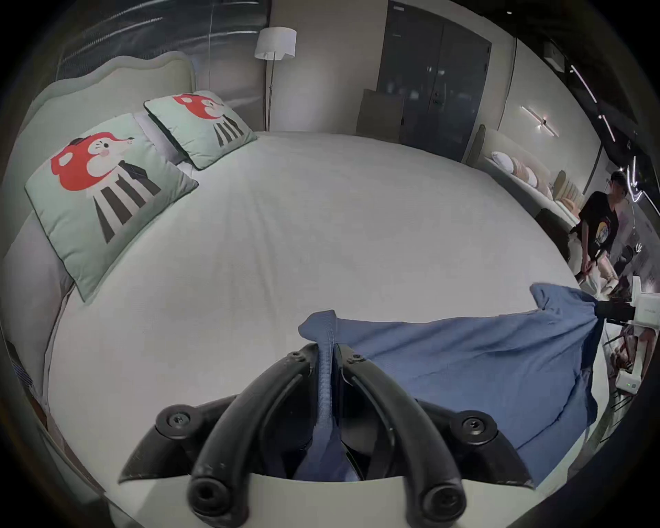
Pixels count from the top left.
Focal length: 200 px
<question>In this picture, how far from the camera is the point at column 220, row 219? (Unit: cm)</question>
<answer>34.2 centimetres.</answer>
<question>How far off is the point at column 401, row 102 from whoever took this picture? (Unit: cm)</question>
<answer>125.6 centimetres.</answer>
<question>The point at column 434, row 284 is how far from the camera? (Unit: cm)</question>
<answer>27.8 centimetres.</answer>
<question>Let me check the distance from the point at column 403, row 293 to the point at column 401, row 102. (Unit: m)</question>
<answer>1.830 metres.</answer>
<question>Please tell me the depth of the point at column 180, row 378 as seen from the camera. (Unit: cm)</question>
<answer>15.3 centimetres.</answer>
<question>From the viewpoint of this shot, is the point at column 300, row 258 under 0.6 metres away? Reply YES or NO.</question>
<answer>YES.</answer>
